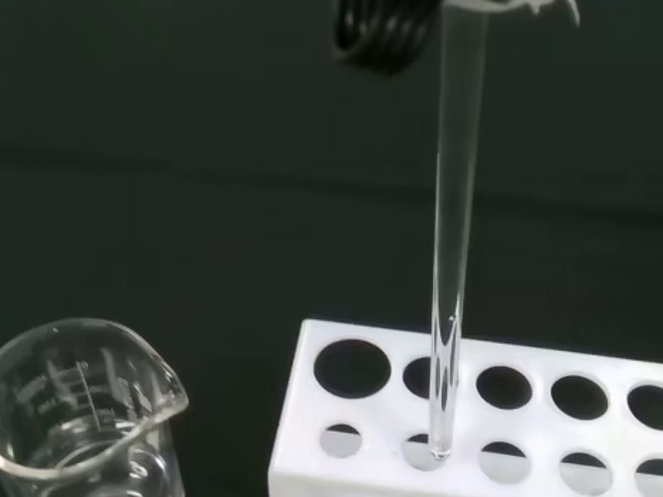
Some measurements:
i need the depth for pixel (x=162, y=205)
Report lengths in mm. No need to be exact. Return JSON.
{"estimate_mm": 531}
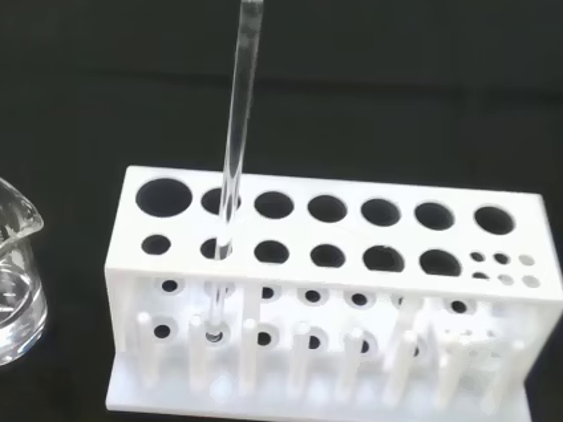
i need the depth for the white test tube rack near (x=328, y=301)
Report lengths in mm. No need to be exact. Return JSON.
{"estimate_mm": 494}
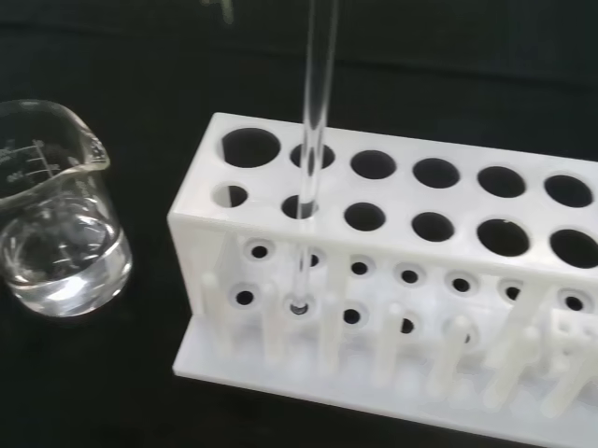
i need the depth for pixel (x=77, y=425)
Report lengths in mm. No need to be exact. Return JSON.
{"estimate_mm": 274}
